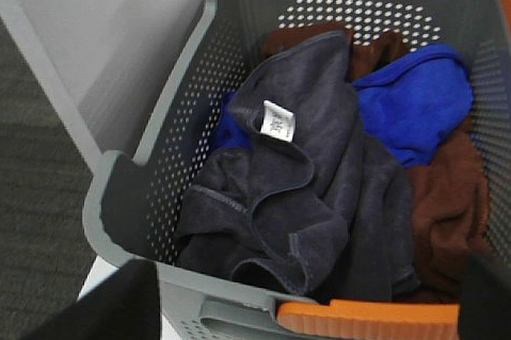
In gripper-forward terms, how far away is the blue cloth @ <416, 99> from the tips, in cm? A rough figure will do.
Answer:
The blue cloth @ <416, 99>: 38 cm.
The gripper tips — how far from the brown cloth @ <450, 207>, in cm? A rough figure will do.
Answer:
Roughly 31 cm.
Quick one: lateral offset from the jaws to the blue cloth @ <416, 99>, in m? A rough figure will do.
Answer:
Just about 0.11 m right.
